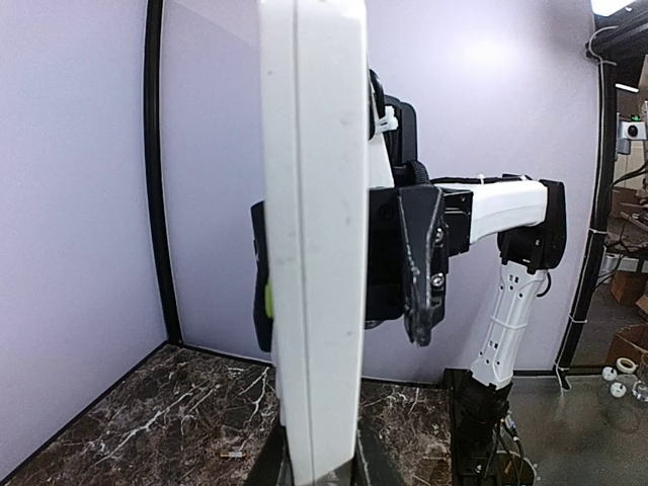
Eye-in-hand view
**Please report the distance between the lens and the spot at pixel [150, 112]. Use a full sentence.**
The z-distance from the camera to the spot at pixel [150, 112] is 747 millimeters.

**Please report the distance between the lens and the spot at pixel [30, 334]. Use a full sentence.**
The z-distance from the camera to the spot at pixel [30, 334] is 474 millimeters.

**Please report the distance between the lens and the spot at pixel [389, 391]. Use a full sentence.**
The z-distance from the camera to the spot at pixel [389, 391] is 680 millimeters.

**Please report the distance between the lens and the spot at pixel [73, 142]. Use a full sentence.**
The z-distance from the camera to the spot at pixel [73, 142] is 554 millimeters.

**Please report the distance between the lens and the spot at pixel [306, 84]. Use a full sentence.**
The z-distance from the camera to the spot at pixel [306, 84] is 46 millimeters.

**Please report the distance between the lens and the spot at pixel [231, 169]. Use a full sentence.**
The z-distance from the camera to the spot at pixel [231, 169] is 753 millimeters.

